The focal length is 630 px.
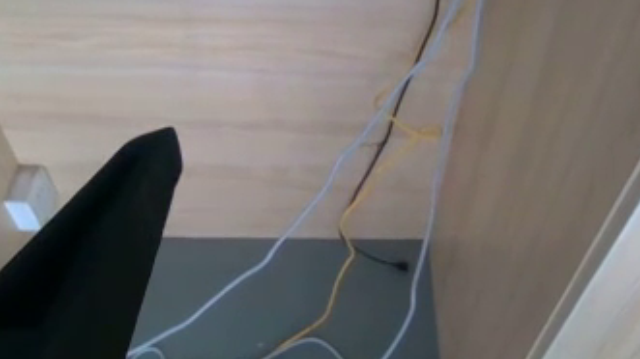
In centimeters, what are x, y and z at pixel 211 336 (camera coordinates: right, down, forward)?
(-19.2, 28.7, 120.7)

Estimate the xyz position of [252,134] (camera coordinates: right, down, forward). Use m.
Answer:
(-0.110, -0.076, 1.116)

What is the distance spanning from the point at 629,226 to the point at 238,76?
2.297ft

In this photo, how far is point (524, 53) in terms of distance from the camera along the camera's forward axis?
28.06 inches

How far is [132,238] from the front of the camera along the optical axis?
108mm

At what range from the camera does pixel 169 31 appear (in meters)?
0.970

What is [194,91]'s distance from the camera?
41.42 inches

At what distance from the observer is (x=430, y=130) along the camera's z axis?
107.6cm

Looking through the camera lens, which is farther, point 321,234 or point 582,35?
point 321,234

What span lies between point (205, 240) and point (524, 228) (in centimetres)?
78.7

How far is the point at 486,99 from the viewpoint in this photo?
871 millimetres

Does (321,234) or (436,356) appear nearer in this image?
(436,356)

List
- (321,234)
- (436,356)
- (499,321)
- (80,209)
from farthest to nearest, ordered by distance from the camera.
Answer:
(321,234)
(436,356)
(499,321)
(80,209)

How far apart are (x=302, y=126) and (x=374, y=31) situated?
8.82 inches

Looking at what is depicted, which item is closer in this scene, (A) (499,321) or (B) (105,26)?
(A) (499,321)

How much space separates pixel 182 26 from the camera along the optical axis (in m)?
0.959

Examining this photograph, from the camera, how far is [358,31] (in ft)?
3.098

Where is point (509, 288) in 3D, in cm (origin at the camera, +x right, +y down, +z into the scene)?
(22.5, 13.0, 75.0)

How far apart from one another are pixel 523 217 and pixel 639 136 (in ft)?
0.884

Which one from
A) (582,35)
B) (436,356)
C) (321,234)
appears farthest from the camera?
(321,234)

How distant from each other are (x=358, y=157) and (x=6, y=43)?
1.877 ft

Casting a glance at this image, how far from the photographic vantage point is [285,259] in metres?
1.297

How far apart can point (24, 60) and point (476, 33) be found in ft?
2.231
